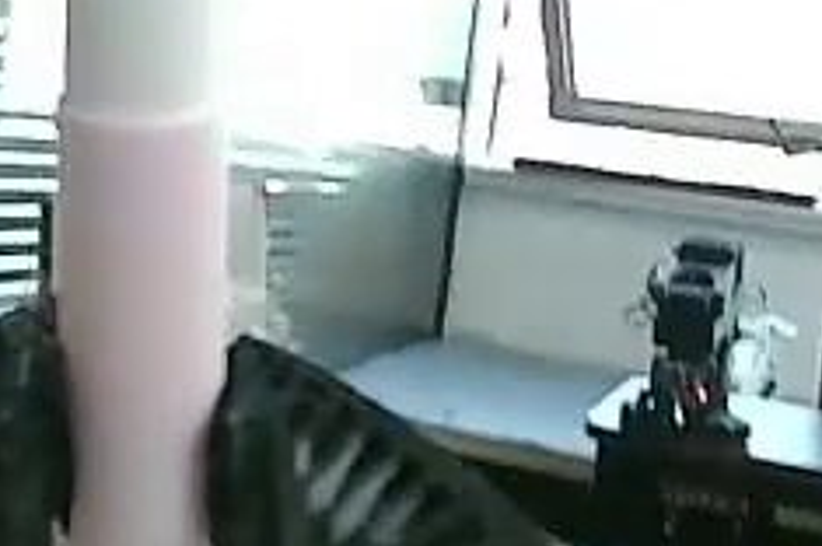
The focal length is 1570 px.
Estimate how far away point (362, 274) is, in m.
1.81
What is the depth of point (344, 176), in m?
1.75
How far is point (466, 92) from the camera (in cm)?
206.6
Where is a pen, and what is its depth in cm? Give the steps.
Position in the image: (138, 141)
Edges: (68, 405), (215, 405)
Size in pixels = 215 - 68 = 147 px
Actual size ≈ 1.2 cm
Distance = focal length * actual size / size in pixels = 1570 * 1.2 / 147 = 12.8 cm
